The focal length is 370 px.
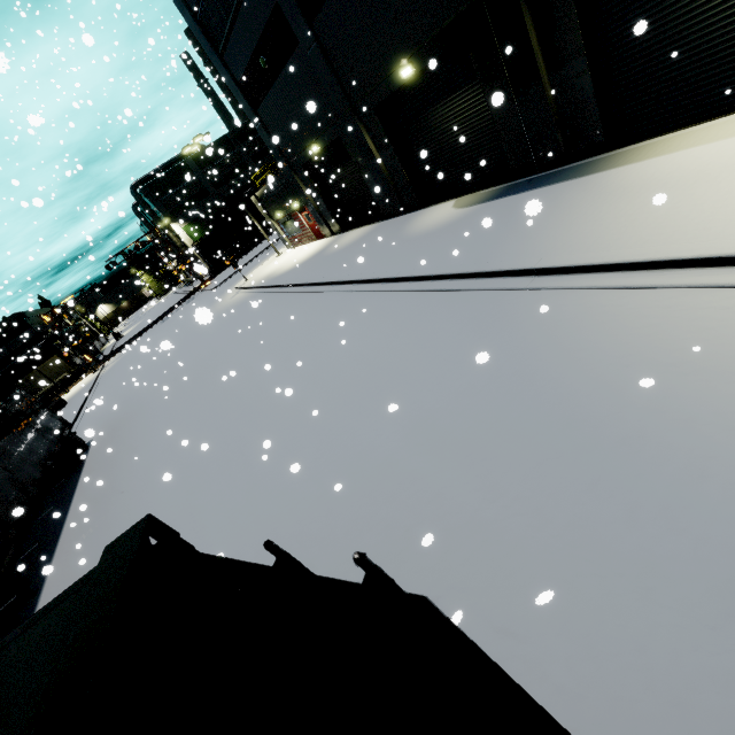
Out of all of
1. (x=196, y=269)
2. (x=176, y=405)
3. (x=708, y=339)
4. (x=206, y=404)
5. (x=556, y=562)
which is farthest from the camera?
(x=176, y=405)

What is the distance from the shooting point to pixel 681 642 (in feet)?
9.41

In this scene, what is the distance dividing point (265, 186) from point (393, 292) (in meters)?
20.2

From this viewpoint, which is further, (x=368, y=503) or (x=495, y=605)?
(x=368, y=503)

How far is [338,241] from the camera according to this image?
2191 centimetres

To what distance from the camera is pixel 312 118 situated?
58.7 feet

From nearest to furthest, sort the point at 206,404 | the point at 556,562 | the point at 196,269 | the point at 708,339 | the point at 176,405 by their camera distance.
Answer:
1. the point at 556,562
2. the point at 708,339
3. the point at 196,269
4. the point at 206,404
5. the point at 176,405

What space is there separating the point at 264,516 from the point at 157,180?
2497 inches

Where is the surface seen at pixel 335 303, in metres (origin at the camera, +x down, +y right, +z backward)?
(-2.45, -1.21, -14.10)

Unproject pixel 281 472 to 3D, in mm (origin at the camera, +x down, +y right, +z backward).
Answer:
(2177, -1772, -7613)

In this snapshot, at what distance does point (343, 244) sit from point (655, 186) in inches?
597

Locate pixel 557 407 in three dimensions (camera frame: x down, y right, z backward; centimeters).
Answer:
(55, 264, -511)

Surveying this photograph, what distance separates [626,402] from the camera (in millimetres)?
4613

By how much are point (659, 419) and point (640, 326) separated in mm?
1775

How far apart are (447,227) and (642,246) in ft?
23.9

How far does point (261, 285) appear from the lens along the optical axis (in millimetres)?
25203

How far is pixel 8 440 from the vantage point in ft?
44.9

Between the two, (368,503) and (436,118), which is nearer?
(368,503)

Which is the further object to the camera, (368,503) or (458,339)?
(458,339)

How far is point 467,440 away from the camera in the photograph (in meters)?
5.54

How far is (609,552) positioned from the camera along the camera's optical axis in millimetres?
3557

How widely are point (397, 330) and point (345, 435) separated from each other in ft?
11.3

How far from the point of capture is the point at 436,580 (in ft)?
13.9
